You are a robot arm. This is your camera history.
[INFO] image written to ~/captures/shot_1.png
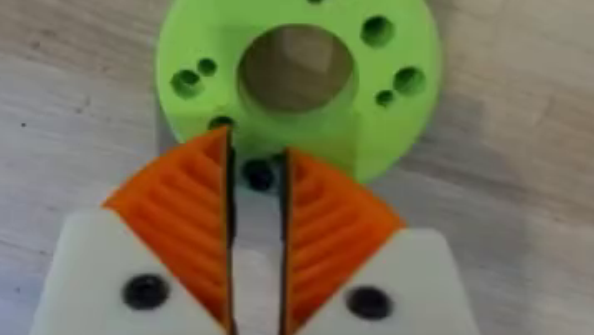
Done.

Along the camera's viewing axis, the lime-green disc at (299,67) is 0.206 meters out.
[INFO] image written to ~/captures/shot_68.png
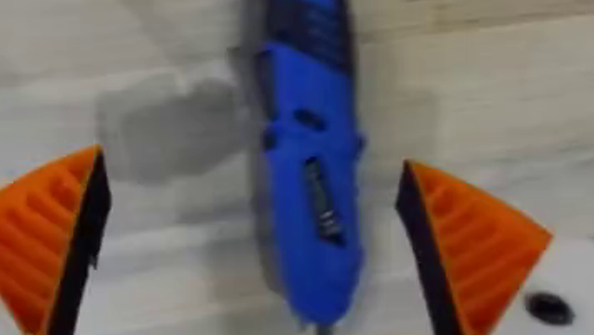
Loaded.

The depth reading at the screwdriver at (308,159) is 0.310 meters.
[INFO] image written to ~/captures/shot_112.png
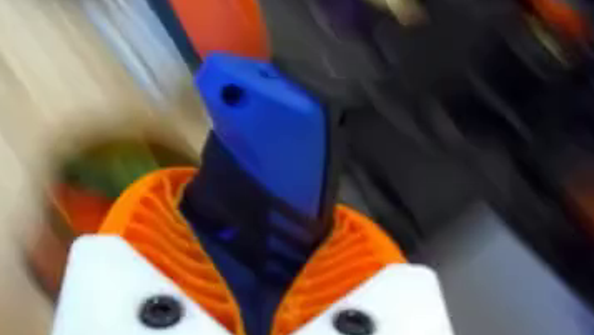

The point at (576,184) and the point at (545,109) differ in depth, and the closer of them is the point at (576,184).
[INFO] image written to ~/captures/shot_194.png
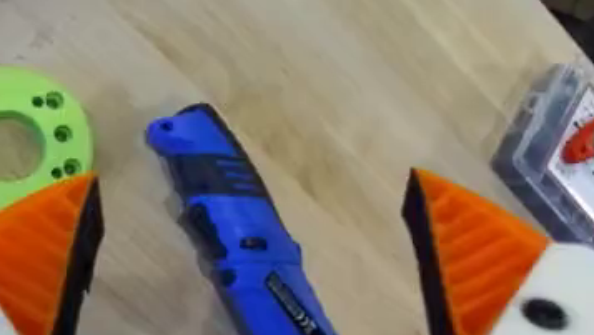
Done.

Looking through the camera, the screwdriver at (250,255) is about 0.340 meters away.
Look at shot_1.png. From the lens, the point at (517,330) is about 0.267 meters away.
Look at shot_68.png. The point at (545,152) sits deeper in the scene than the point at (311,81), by 0.084 meters.
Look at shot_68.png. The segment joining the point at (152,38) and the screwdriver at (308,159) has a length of 0.104 meters.
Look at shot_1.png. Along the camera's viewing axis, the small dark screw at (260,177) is 0.215 meters out.
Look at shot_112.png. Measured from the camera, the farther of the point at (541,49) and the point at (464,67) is the point at (541,49).
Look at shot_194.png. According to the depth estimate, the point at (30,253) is 0.141 meters from the camera.
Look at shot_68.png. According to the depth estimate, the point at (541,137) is 0.386 meters from the camera.
